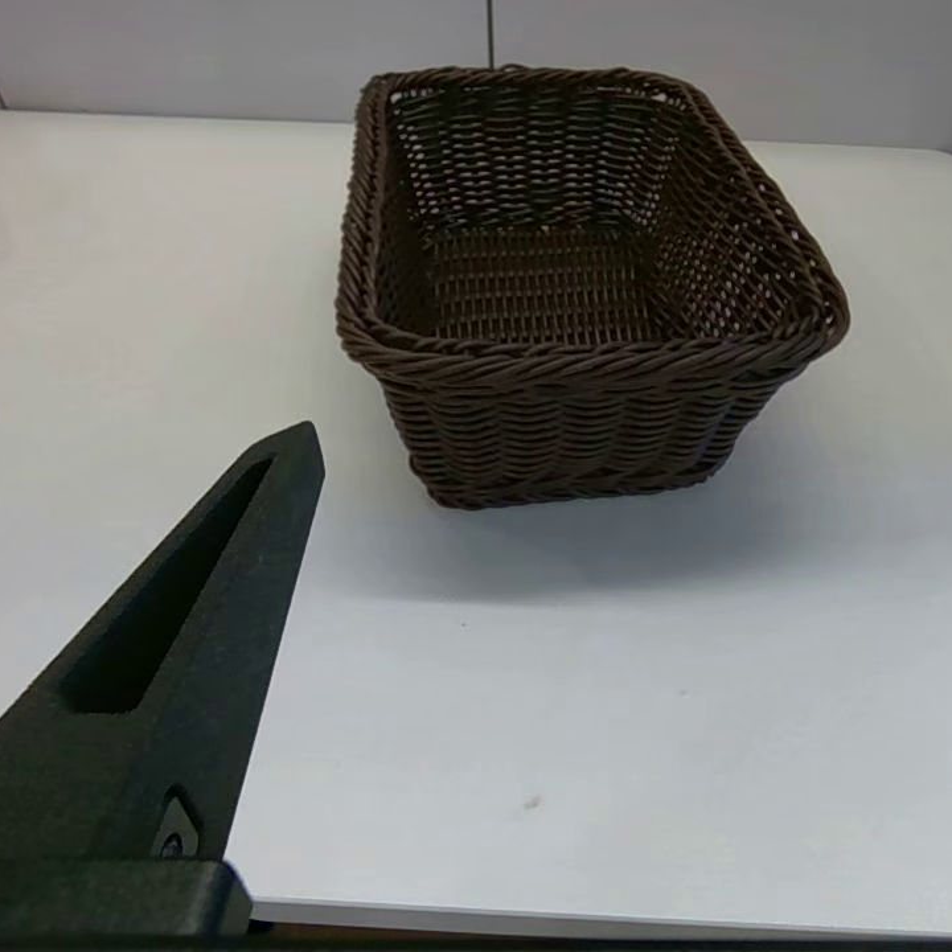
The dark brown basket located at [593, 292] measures 19.8 centimetres across.
